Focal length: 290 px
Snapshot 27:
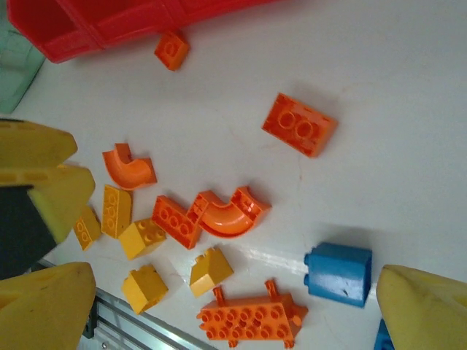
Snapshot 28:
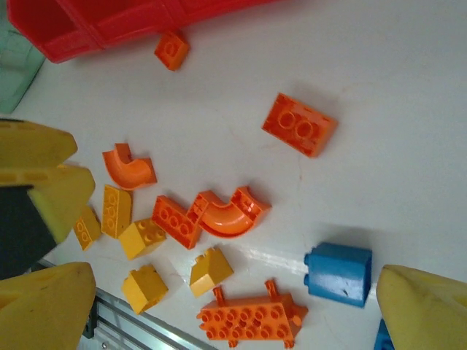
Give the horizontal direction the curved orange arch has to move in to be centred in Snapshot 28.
right
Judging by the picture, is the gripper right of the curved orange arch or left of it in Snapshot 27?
right
